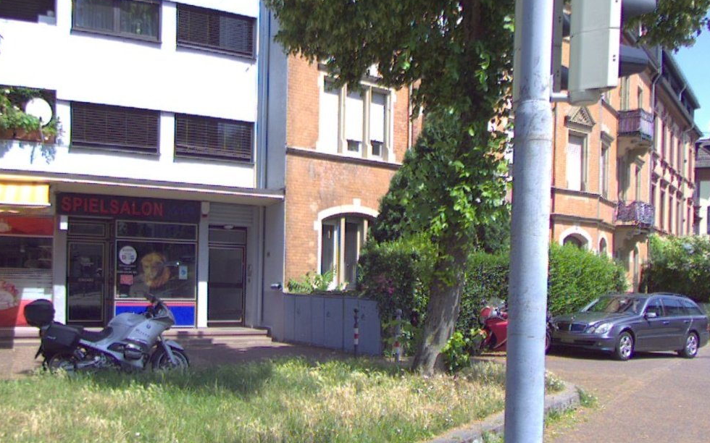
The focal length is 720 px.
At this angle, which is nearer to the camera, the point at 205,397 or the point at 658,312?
the point at 205,397

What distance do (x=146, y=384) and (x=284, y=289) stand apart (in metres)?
10.3

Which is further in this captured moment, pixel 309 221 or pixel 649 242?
pixel 649 242

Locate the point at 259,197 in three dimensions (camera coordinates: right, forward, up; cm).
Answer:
(-244, 1804, 57)

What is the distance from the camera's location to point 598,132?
87.3 feet

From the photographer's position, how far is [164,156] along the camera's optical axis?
17.4 meters

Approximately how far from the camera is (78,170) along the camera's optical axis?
16.3m

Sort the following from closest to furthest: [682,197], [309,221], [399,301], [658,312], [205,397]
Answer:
[205,397], [399,301], [658,312], [309,221], [682,197]

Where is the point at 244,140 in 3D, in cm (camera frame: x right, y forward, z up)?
(-296, 1914, 207)

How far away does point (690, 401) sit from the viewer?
1017 cm

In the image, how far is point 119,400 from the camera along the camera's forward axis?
6398 mm

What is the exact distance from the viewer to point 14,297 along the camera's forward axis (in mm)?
15568

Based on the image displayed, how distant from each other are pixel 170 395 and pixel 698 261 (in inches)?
1160

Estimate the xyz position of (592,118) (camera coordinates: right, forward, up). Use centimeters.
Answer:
(799, 2626, 333)

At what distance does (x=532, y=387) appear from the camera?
29.6 feet

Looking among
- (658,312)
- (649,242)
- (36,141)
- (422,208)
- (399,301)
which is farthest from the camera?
(649,242)

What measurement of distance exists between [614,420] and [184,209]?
1197cm

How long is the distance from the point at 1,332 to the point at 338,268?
8506 mm

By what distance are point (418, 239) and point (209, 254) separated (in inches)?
477

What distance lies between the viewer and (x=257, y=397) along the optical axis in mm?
7216

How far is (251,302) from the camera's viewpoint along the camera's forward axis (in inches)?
729

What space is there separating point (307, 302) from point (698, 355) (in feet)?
30.8
